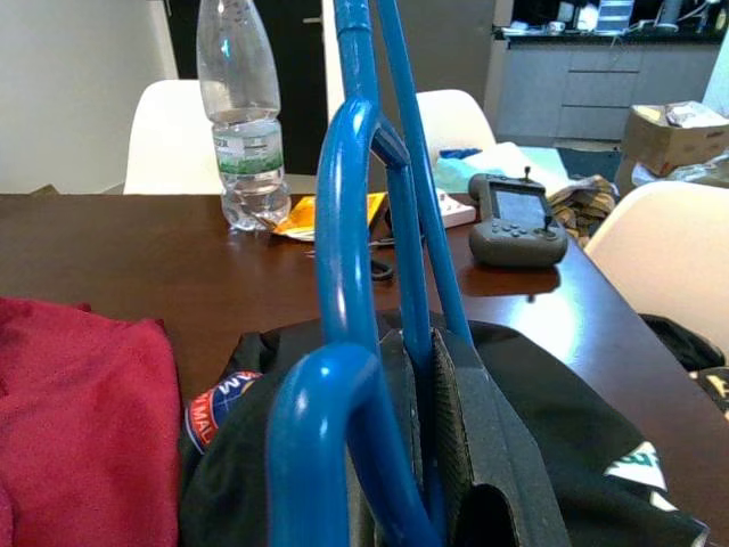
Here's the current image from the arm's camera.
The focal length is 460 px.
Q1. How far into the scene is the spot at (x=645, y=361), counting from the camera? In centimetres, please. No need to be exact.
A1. It's about 34cm away.

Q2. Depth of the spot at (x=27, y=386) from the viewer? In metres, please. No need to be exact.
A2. 0.30m or so.

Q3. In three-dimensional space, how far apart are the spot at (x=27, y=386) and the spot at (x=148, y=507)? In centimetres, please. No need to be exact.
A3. About 15cm.

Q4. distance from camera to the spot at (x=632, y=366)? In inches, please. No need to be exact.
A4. It's 13in away.

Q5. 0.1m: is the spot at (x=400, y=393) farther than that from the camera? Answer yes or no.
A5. no

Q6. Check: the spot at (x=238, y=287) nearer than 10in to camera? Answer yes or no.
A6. no

